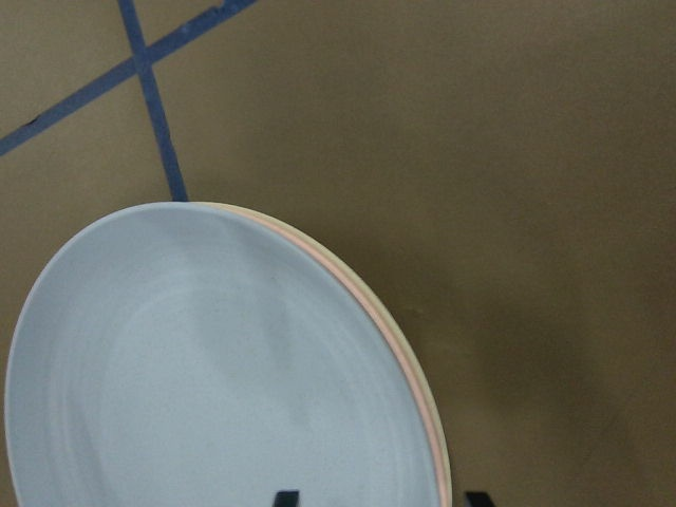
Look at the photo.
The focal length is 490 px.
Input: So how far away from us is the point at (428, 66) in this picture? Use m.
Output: I'd estimate 0.202 m.
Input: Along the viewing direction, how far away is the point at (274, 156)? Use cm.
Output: Roughly 23.3 cm.
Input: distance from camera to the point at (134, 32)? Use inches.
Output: The depth is 10.3 in.
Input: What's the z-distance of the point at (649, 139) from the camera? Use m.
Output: 0.173 m, roughly.
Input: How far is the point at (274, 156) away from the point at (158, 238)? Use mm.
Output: That's roughly 66 mm.
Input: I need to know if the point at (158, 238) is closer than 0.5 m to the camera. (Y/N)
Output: Y
